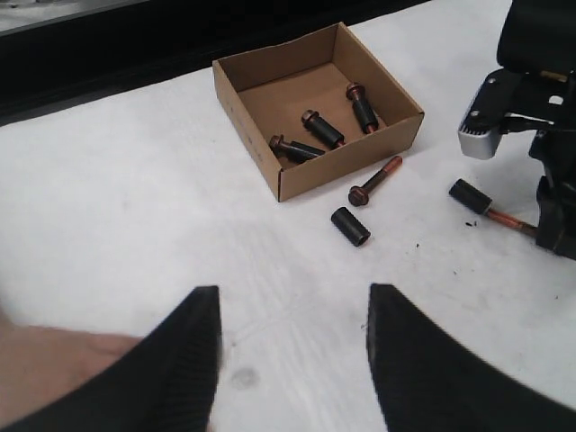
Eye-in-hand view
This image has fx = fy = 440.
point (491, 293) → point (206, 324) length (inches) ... 12.8
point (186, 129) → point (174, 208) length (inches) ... 3.7
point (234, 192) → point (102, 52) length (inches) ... 9.4
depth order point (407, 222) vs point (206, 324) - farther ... point (407, 222)
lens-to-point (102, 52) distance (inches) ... 19.7
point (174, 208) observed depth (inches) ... 15.8
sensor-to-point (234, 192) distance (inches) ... 16.2
